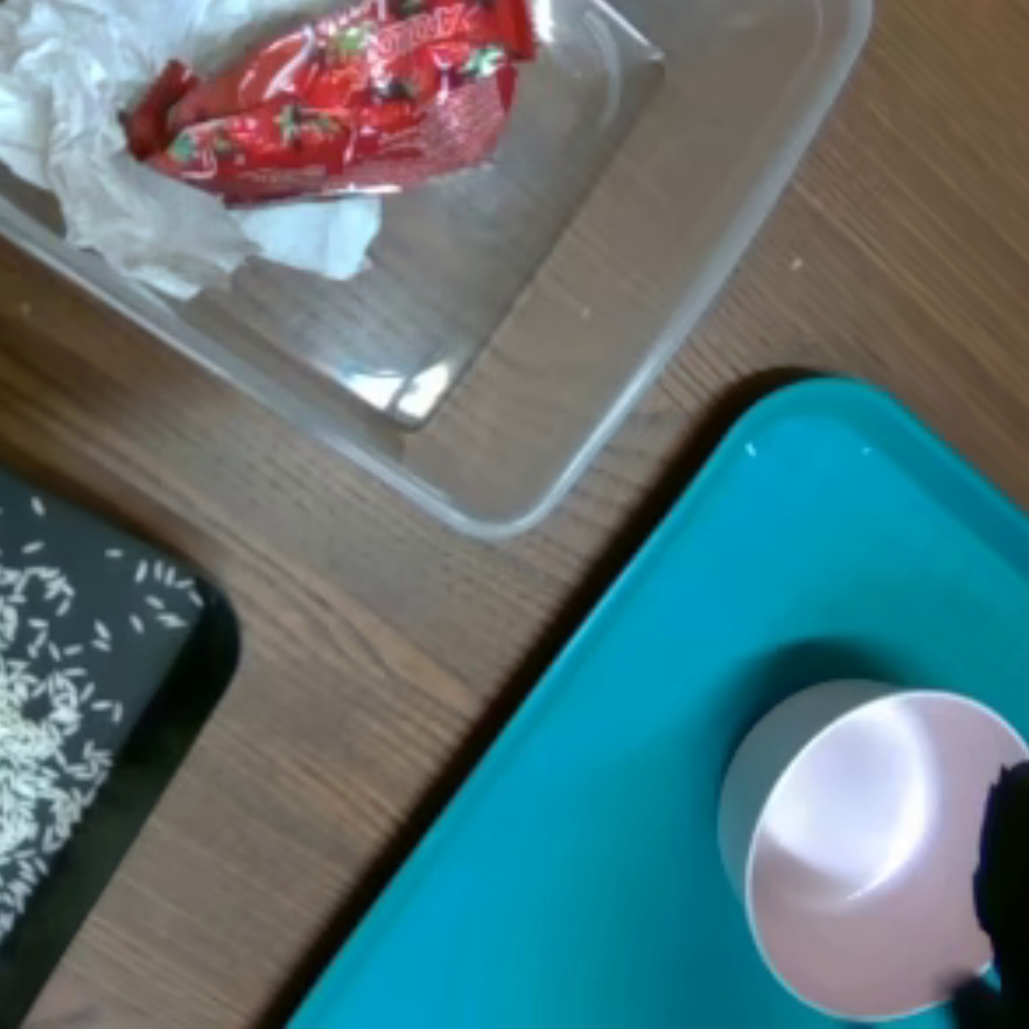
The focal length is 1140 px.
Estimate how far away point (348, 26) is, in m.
0.31
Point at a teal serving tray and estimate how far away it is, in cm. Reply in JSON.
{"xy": [841, 561], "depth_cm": 42.8}
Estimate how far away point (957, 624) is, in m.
0.44
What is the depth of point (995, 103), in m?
0.42
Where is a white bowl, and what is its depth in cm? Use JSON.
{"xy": [873, 761], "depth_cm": 41.9}
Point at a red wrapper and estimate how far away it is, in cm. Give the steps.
Location: (358, 106)
Endpoints: (155, 167), (534, 41)
Size in the image = sqrt((534 - 155)^2 + (167 - 41)^2) = 399 px
Real size ≈ 11.4 cm
Depth = focal length * real size / size in the image = 1140 * 11.4 / 399 = 32.6 cm
